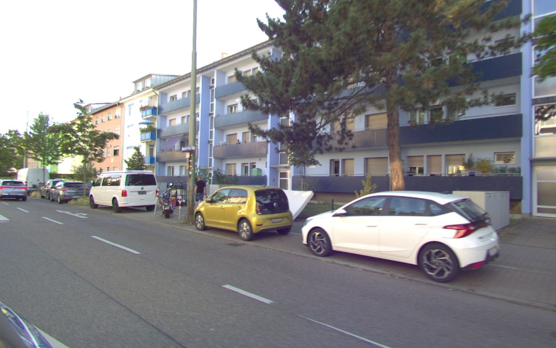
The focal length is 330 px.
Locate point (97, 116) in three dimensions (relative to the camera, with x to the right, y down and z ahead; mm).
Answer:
(-29907, -9250, 54763)

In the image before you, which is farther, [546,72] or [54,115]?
[54,115]

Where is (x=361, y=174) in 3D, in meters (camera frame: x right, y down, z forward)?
(5.45, 0.03, 21.02)

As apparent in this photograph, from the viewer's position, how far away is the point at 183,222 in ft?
40.2

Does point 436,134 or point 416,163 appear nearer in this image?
point 436,134

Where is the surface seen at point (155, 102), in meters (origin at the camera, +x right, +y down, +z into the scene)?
(-14.75, -8.33, 39.60)

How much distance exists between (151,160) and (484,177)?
3449 centimetres

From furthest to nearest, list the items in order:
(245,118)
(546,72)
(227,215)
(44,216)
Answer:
(245,118) → (44,216) → (227,215) → (546,72)

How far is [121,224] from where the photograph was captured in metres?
12.4

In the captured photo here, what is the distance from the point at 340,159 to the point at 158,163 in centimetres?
2502

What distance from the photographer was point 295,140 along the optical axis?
14.5 metres

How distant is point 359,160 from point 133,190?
44.3 feet

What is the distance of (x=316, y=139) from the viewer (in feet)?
49.5

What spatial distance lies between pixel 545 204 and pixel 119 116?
50077mm

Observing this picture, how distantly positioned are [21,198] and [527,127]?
29.2 metres

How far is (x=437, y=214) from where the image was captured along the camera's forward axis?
18.1 feet

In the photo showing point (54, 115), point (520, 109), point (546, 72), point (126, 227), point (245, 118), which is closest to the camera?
point (546, 72)

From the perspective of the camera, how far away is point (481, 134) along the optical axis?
15.4 metres

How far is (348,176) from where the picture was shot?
67.3 feet

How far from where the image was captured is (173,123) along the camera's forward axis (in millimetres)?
39416

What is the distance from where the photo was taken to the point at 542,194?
14.5 metres

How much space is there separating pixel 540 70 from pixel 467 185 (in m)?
12.3

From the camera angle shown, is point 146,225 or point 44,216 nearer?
point 146,225
